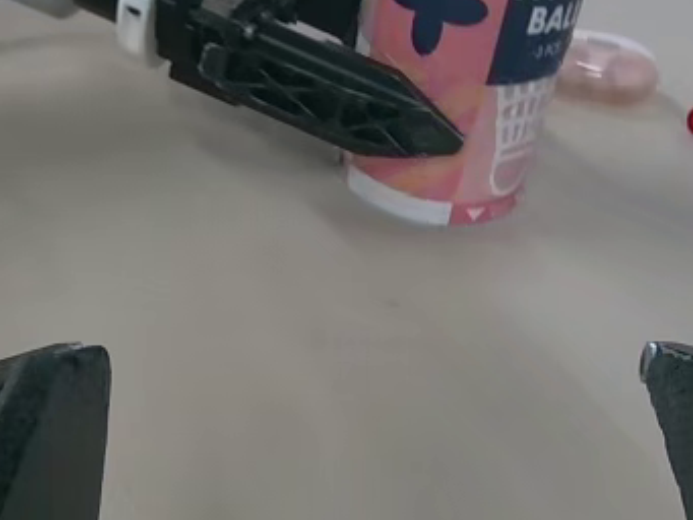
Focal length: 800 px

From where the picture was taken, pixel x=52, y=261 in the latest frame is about 22.7 cm away.
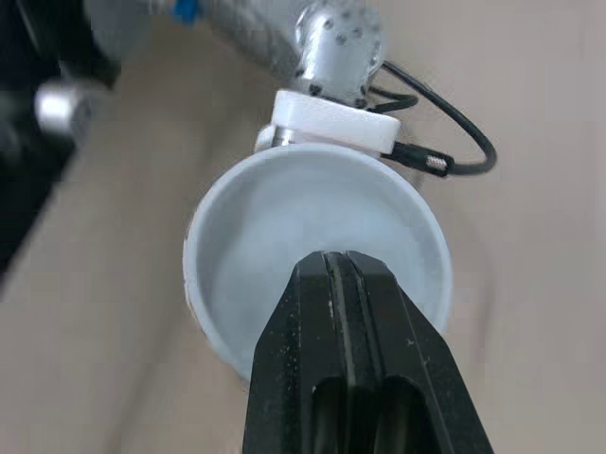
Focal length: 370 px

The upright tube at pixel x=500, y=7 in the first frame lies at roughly 23.4 cm from the camera.
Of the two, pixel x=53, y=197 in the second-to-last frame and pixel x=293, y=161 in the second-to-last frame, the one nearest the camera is pixel x=53, y=197 in the second-to-last frame.
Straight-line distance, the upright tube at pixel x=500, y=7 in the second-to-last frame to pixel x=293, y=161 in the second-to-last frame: 9.5 cm.
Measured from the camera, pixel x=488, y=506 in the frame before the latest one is 17.9 cm away.
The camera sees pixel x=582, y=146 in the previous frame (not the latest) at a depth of 34.1 cm.
